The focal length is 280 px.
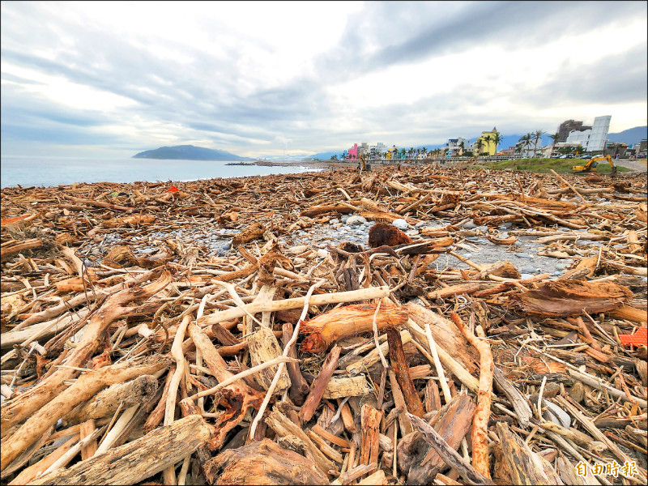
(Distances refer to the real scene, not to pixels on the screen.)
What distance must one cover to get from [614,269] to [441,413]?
272cm

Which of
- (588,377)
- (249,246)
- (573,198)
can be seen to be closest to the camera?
(588,377)

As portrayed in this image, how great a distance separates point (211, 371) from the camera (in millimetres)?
1883

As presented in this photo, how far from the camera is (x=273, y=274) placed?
2.47m

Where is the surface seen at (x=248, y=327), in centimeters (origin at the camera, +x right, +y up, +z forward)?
(-61, -68, 220)

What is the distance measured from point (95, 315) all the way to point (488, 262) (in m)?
4.78

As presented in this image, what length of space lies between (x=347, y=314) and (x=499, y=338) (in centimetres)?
139

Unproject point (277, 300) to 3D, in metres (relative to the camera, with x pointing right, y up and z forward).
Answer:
(-0.40, -0.50, 2.39)

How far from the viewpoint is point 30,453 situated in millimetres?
1431

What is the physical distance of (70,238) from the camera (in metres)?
5.18

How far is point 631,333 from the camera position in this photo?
2131 mm

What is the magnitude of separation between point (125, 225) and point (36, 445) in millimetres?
6319

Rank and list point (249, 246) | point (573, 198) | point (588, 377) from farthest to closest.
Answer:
1. point (573, 198)
2. point (249, 246)
3. point (588, 377)

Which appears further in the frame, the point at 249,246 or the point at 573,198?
the point at 573,198

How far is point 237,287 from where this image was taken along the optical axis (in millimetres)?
2732

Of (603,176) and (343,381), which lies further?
(603,176)

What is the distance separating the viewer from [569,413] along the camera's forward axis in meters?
1.77

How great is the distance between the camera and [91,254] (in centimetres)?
466

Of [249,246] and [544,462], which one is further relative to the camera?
[249,246]

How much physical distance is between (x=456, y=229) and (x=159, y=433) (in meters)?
5.98

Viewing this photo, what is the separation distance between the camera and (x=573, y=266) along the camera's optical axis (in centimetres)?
357

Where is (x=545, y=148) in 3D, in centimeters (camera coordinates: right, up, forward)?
(4763, 2029, 5919)

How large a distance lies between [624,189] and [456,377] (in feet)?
26.9
